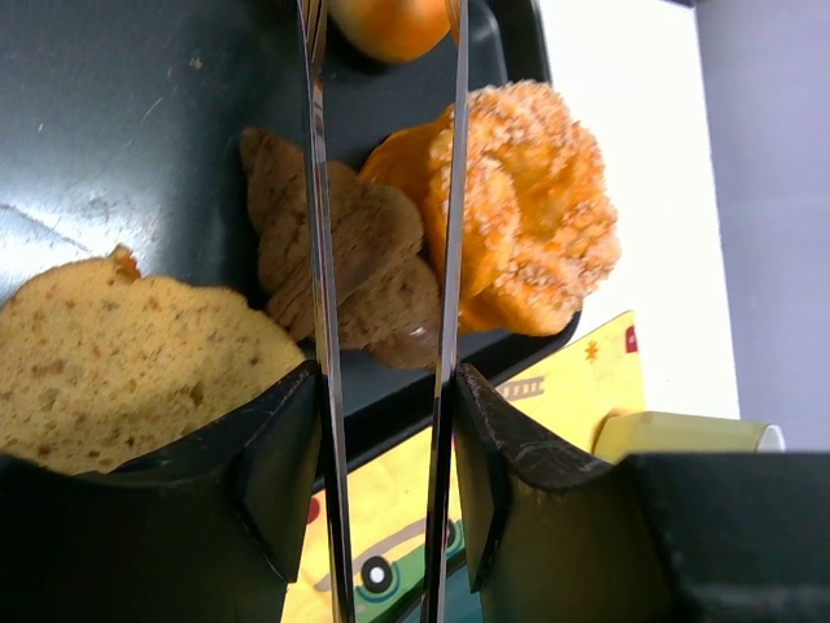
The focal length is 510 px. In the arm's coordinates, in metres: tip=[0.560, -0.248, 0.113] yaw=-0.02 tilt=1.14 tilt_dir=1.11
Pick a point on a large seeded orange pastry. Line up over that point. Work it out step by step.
Large seeded orange pastry: pixel (540, 245)
Where the gripper would land: (386, 373)
Offset right in the picture ≈ 0.100 m
Offset up in the picture ≈ 0.055 m
Picture right, in the arm's axes = (cos(yaw), sin(yaw)) = (cos(-0.02), sin(-0.02)) = (1.000, -0.020)
Picture up, in the arm's axes = (-sin(yaw), cos(yaw)) = (0.020, 1.000)
Move = offset right × picture right + offset up × picture up = 0.100 × (1.000, -0.020) + 0.055 × (0.020, 1.000) = (0.101, 0.053) m
Target = tip + move = (0.560, -0.248) + (0.101, 0.053) = (0.661, -0.195) m
Distance to move = √(0.101² + 0.053²) = 0.114 m
Lined up before the move (within 0.02 m)? 0.114 ≥ 0.02, so no
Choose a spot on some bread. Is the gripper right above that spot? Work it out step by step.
Bread: pixel (122, 362)
Where the gripper would land: (386, 373)
Offset right in the picture ≈ -0.055 m
Offset up in the picture ≈ 0.003 m
Picture right, in the arm's axes = (cos(yaw), sin(yaw)) = (cos(-0.02), sin(-0.02)) = (1.000, -0.020)
Picture up, in the arm's axes = (-sin(yaw), cos(yaw)) = (0.020, 1.000)
Move = offset right × picture right + offset up × picture up = -0.055 × (1.000, -0.020) + 0.003 × (0.020, 1.000) = (-0.055, 0.004) m
Target = tip + move = (0.560, -0.248) + (-0.055, 0.004) = (0.505, -0.244) m
Distance to move = √((-0.055)² + 0.004²) = 0.055 m
Lined up (within 0.02 m)? 0.055 ≥ 0.02, so no
